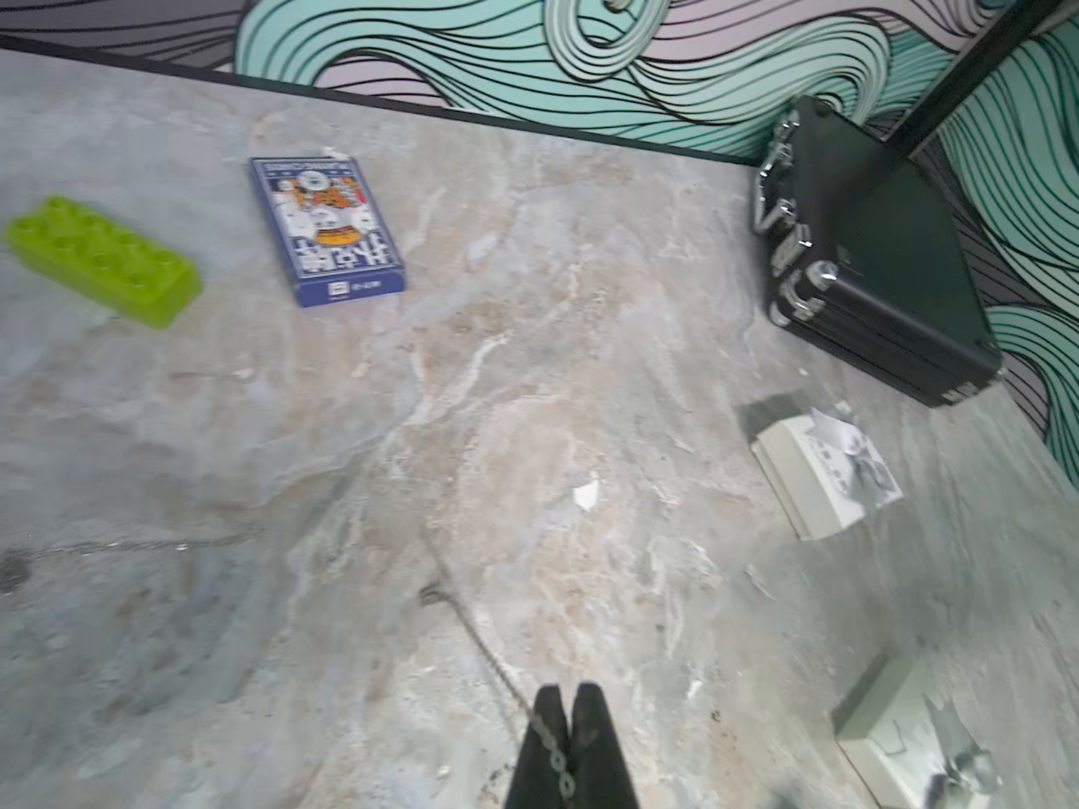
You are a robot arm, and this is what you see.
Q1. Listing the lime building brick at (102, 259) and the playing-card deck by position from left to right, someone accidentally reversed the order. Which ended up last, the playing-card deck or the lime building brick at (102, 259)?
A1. the lime building brick

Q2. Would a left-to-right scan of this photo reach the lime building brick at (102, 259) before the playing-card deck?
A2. yes

